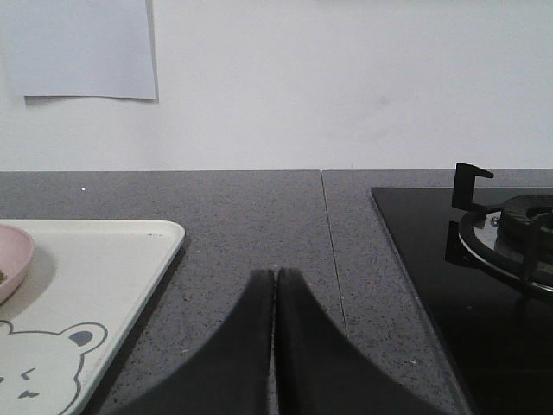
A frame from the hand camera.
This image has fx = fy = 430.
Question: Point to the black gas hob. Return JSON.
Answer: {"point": [484, 251]}

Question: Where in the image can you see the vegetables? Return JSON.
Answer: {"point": null}

